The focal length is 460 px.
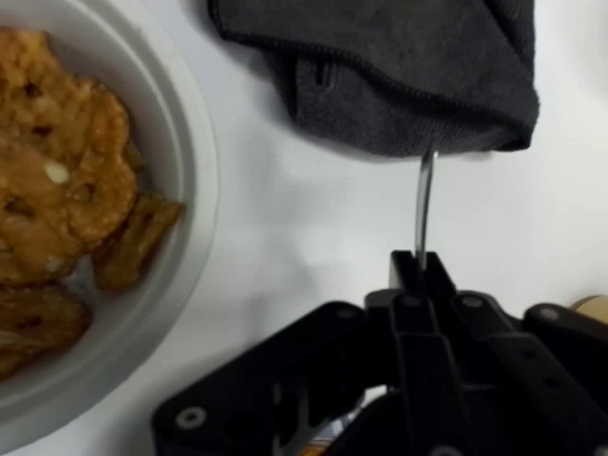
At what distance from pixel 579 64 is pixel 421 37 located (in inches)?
5.61

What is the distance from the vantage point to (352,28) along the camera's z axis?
193mm

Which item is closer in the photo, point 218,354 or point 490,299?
point 490,299

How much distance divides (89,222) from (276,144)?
9.0 cm

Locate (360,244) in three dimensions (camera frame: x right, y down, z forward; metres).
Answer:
(0.028, 0.008, 0.229)

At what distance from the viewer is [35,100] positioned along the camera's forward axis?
15.9 cm

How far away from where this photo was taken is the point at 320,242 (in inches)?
8.77

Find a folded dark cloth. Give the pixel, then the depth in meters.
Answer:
(400,76), 0.205 meters

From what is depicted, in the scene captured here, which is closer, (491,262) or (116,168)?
(116,168)

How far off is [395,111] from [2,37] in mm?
154

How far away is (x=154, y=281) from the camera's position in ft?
0.491

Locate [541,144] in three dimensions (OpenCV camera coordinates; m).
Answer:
(0.142, -0.050, 0.270)

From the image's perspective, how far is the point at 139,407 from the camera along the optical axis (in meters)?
0.195

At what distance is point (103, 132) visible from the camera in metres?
0.171

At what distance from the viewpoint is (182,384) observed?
0.200 metres

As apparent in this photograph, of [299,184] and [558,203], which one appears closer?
[299,184]

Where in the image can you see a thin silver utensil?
[423, 202]

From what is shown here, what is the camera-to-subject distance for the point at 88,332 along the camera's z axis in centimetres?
15.8
